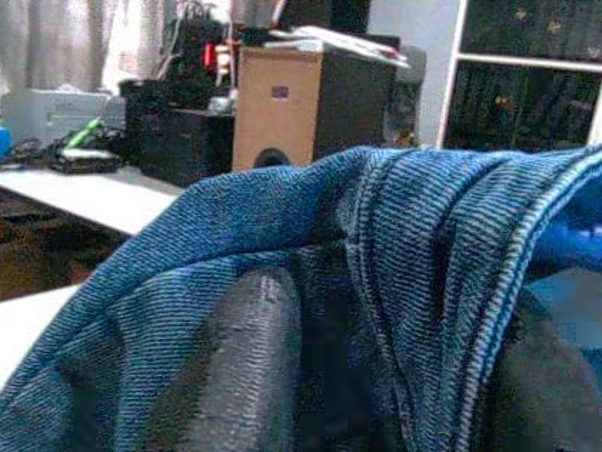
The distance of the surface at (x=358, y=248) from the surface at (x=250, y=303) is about 2.1 centimetres.
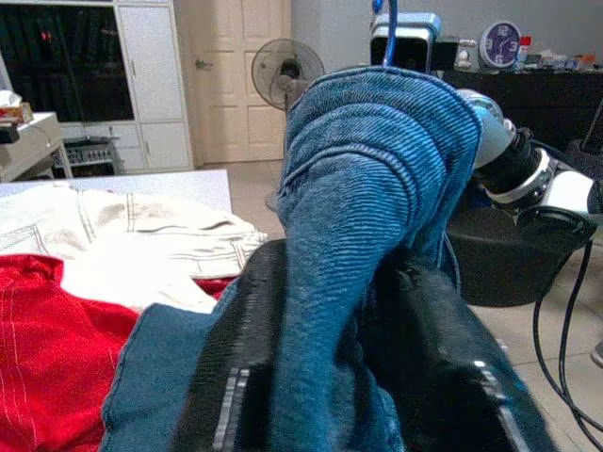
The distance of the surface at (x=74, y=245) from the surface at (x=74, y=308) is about 19.3 centimetres.
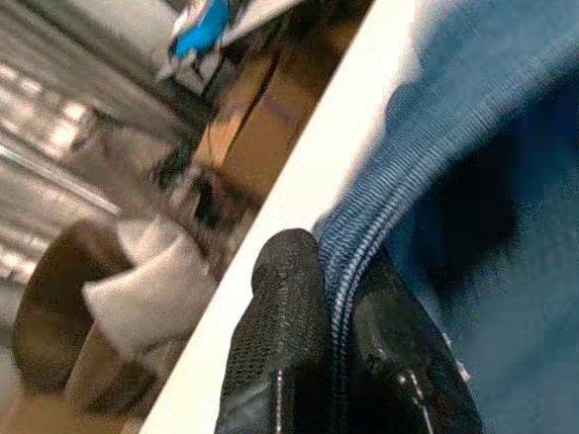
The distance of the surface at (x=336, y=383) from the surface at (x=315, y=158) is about 53.7 centimetres.
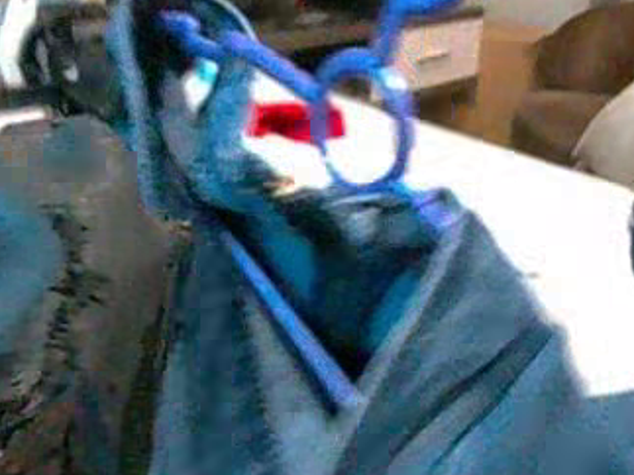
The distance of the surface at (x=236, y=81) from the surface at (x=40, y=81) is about 15.2 centimetres.
